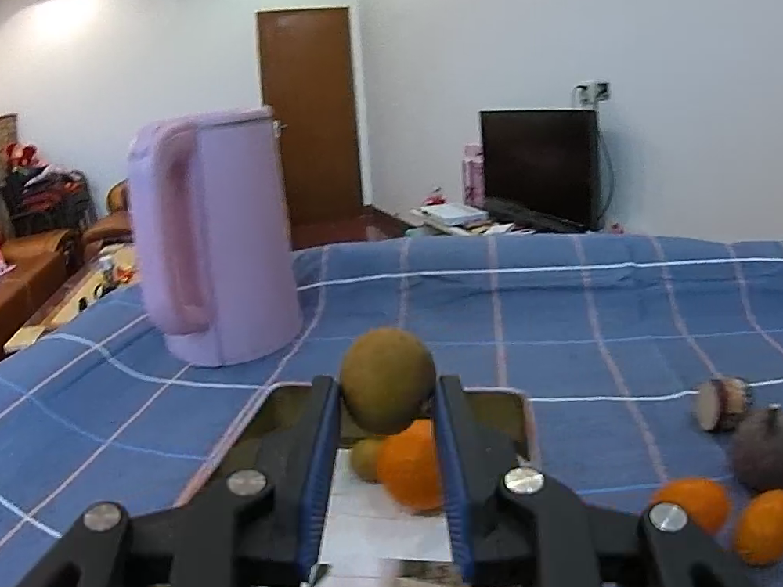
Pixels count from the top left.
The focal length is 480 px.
Would you be wrong to say the tall lilac kettle is in neither the centre nor the left of the picture?
=> yes
Suppose the robot spins its wrist half a turn around the camera's viewing axis. Would the tall lilac kettle then appear left or right of the brownish-green round fruit at column 387, row 376?
=> right
Pushing a blind up over this picture from the bottom, which disappears first: the brownish-green round fruit at column 387, row 376 or the tall lilac kettle?
=> the brownish-green round fruit
If the image is read out row by row starting from the top, is the tall lilac kettle reached after the brownish-green round fruit at column 387, row 376?
=> no
If the brownish-green round fruit at column 387, row 376 were used as a stand-in for the size of the tall lilac kettle, would that underestimate or overestimate the size of the tall lilac kettle?
=> underestimate
